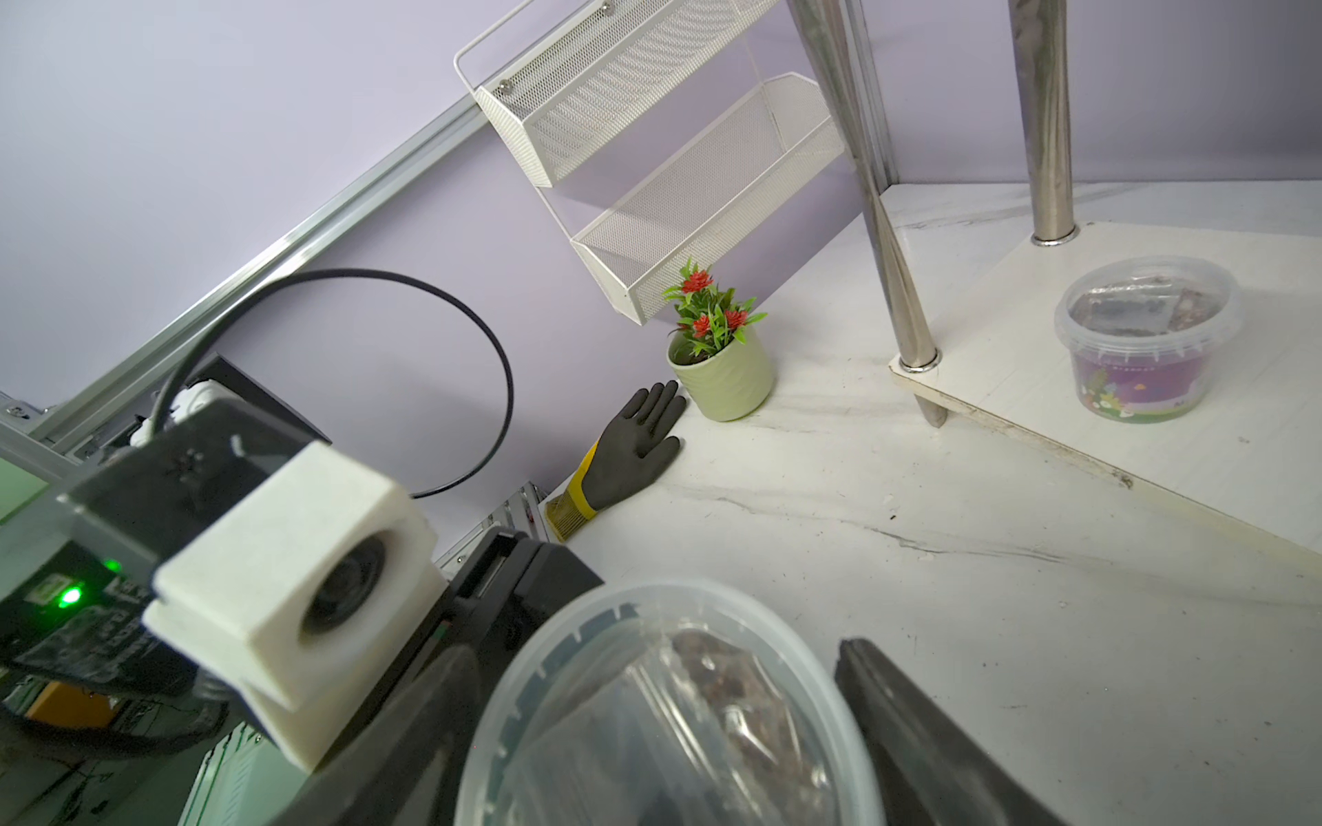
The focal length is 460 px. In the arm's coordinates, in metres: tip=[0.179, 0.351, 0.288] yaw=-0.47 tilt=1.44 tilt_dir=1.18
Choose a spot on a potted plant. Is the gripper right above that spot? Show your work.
Potted plant: pixel (718, 356)
Where the gripper would land: (655, 667)
Gap right in the picture ≈ -0.018 m (measured parallel to the ground, though from here the point appears right of the landing spot)
Gap up in the picture ≈ 0.376 m
Picture right, in the arm's axes = (cos(yaw), sin(yaw)) = (cos(-0.47), sin(-0.47)) = (0.892, -0.453)
Picture up, in the arm's axes = (-sin(yaw), cos(yaw)) = (0.453, 0.892)
Move = gap right · picture right + gap up · picture up = -0.018 · (0.892, -0.453) + 0.376 · (0.453, 0.892) = (0.154, 0.344) m
Target = tip + move = (0.179, 0.351) + (0.154, 0.344) = (0.333, 0.695) m
Length of the move = √(0.154² + 0.344²) = 0.377 m
Lined up (within 0.02 m)? 0.377 ≥ 0.02, so no
